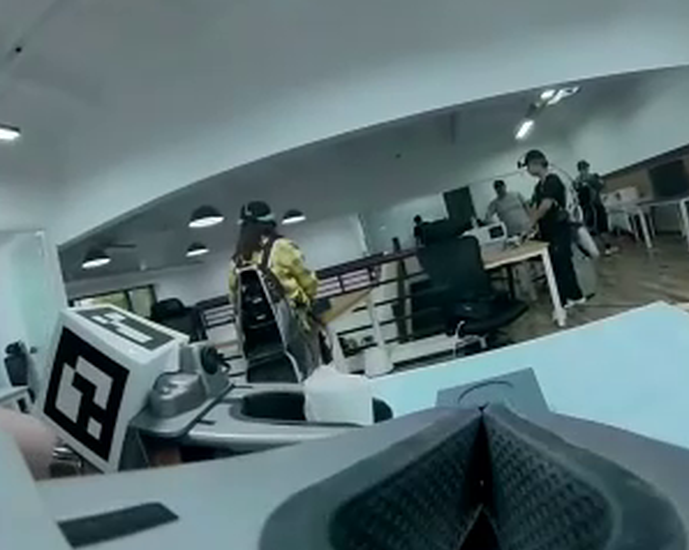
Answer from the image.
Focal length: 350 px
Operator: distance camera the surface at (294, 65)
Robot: 3.08 m
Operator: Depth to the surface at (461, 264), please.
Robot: 2.46 m
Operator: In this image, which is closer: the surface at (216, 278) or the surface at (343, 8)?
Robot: the surface at (343, 8)
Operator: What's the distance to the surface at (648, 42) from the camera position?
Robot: 2.03 m
